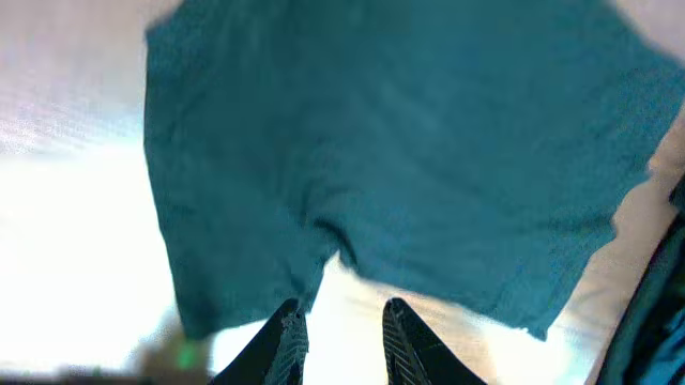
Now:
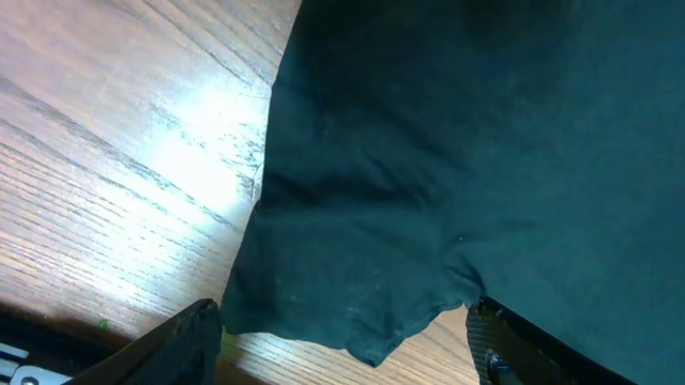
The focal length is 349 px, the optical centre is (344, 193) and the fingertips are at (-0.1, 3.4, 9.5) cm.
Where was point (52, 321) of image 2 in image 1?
[57, 382]
